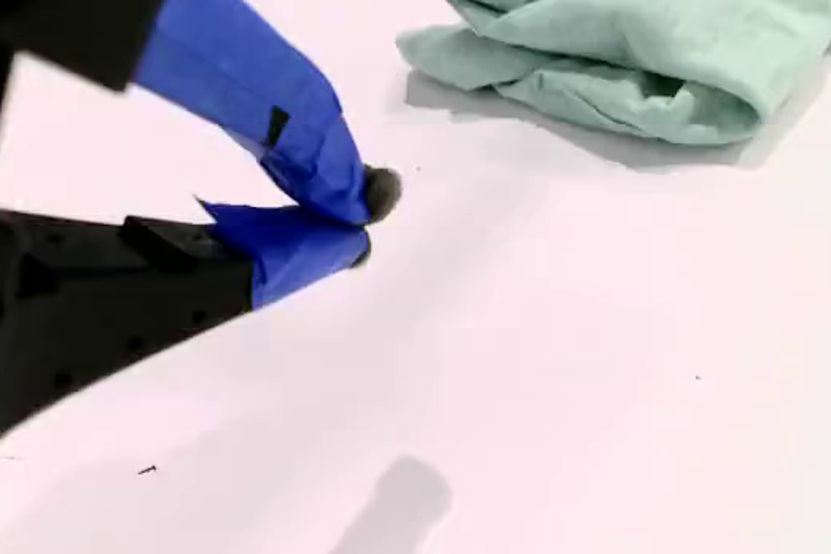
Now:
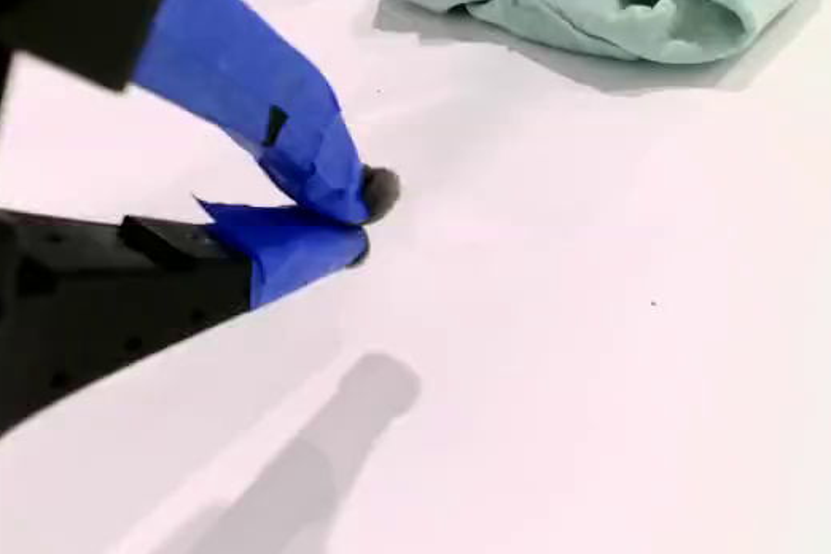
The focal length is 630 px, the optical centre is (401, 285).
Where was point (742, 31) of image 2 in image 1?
[756, 118]
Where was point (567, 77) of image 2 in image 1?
[592, 153]
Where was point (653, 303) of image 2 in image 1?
[690, 378]
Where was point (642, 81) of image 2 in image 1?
[663, 159]
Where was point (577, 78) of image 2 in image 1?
[601, 154]
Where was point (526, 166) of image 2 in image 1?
[558, 239]
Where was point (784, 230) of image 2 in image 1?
[806, 307]
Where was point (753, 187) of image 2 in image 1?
[775, 263]
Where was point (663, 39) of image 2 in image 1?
[683, 124]
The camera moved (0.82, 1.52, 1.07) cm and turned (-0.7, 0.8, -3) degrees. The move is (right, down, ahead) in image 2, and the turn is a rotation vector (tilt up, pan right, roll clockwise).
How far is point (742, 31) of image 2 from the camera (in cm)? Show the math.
In image 1: (756, 118)
Lens distortion: small
With the camera's turn undone = (756, 118) rotated by (0.7, -0.8, 3) degrees = (754, 130)
Disparity in y = 130 - 31 = 99 px
Pixels from centre = 130 - 285 = -155 px
Depth = (focal length · move down - pixels from centre · move ahead) / disparity = (630 · 1.52 - (-155) · 1.07) / 99 = (957.6 - (-165.85)) / 99 = 1123.45 / 99 = 11.3 cm
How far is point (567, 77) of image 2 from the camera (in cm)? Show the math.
In image 1: (592, 153)
Lens distortion: small
With the camera's turn undone = (592, 153) rotated by (0.7, -0.8, 3) degrees = (590, 155)
Disparity in y = 155 - 77 = 78 px
Pixels from centre = 155 - 285 = -130 px
Depth = (focal length · move down - pixels from centre · move ahead) / disparity = (630 · 1.52 - (-130) · 1.07) / 78 = (957.6 - (-139.1)) / 78 = 1096.7 / 78 = 14.1 cm
